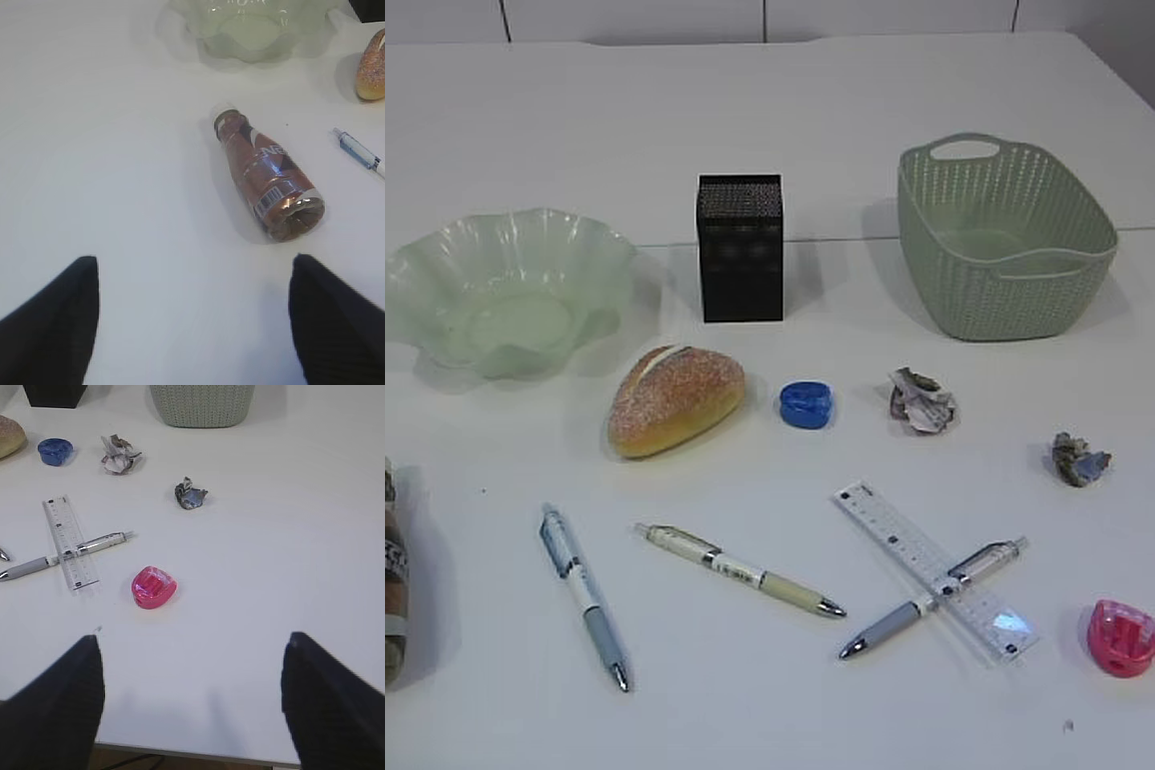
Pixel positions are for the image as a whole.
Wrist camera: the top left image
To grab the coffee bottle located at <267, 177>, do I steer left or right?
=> Right
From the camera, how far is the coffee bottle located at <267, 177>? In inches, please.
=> About 13.3 inches
